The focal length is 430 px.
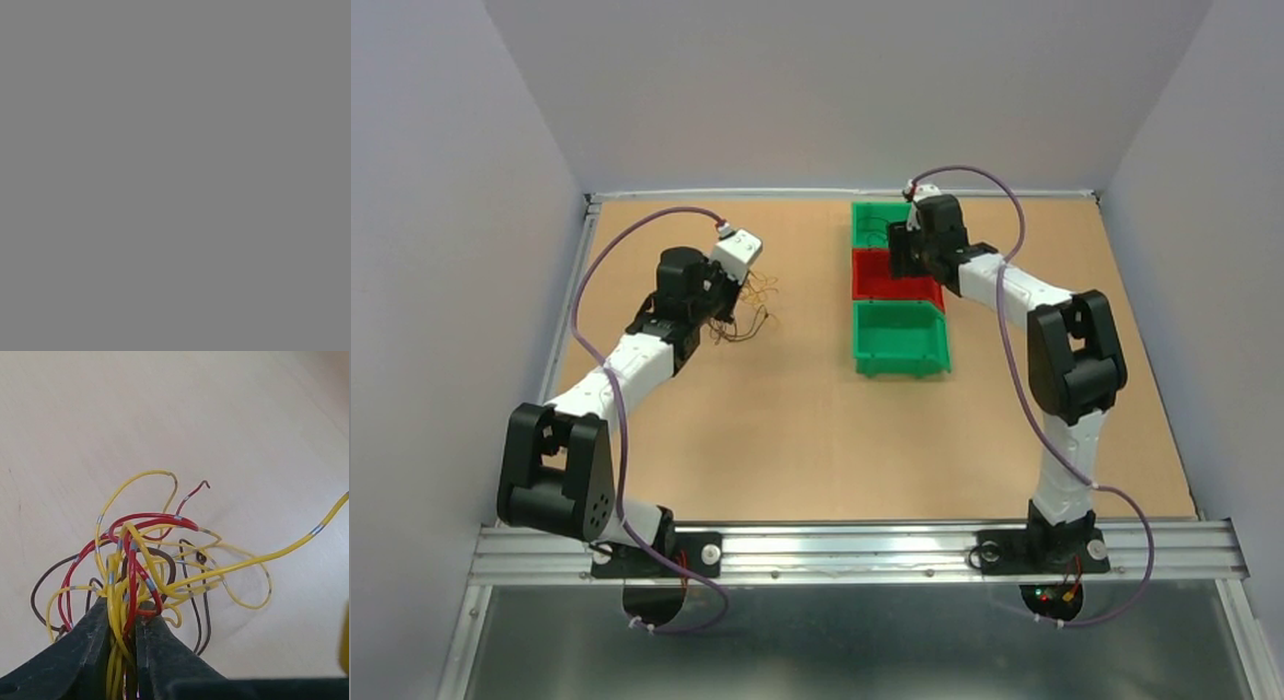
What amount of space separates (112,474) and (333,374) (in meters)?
0.166

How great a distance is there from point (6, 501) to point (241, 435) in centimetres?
17.7

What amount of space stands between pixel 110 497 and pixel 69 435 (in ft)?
0.200

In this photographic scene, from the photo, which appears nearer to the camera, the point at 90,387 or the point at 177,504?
the point at 177,504

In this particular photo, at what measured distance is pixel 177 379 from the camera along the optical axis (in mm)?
323

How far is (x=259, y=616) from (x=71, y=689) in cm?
21.5

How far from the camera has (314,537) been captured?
278 millimetres

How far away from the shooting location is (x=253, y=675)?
0.259m

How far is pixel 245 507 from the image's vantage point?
11.39 inches

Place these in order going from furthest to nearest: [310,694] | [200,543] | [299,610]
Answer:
[200,543] > [299,610] > [310,694]

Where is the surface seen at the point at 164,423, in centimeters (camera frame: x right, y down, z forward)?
(-0.8, -7.3, 31.5)

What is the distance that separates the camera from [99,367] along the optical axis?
33.7 cm

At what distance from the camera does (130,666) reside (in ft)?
0.380

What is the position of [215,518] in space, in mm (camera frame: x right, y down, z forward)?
(27, -5, 290)

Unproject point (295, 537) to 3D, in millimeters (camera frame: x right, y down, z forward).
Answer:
(77, 8, 279)

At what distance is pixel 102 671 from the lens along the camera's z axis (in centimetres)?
10.2

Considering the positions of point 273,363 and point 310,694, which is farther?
point 273,363

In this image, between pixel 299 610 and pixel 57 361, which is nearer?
pixel 299 610

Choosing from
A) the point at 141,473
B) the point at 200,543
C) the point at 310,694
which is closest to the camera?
the point at 310,694

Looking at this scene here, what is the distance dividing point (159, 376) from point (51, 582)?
0.560ft

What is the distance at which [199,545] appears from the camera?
28.6 centimetres

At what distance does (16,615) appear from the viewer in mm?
291

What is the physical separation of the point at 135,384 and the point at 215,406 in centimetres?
6.4
